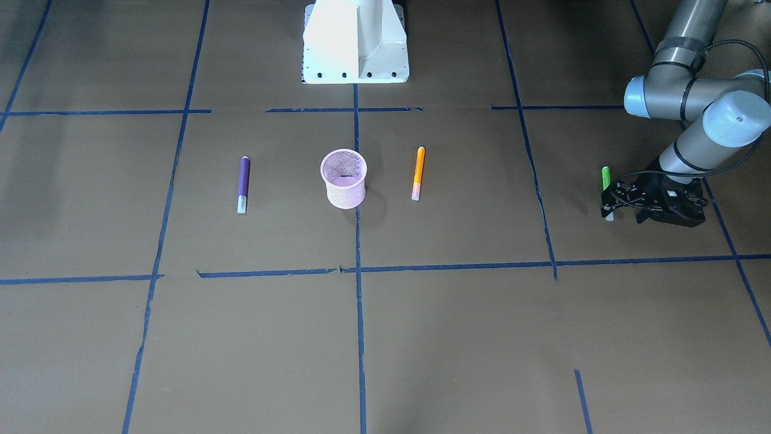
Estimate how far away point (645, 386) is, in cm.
76.9
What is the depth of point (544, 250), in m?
0.876
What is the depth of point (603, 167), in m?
0.960
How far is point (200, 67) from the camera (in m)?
1.026
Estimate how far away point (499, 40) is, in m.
1.116
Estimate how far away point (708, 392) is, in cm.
77.1
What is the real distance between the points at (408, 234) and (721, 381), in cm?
64.9
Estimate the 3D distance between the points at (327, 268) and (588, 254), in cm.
54.4
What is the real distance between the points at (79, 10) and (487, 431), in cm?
139.0
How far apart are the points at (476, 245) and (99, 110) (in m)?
0.913
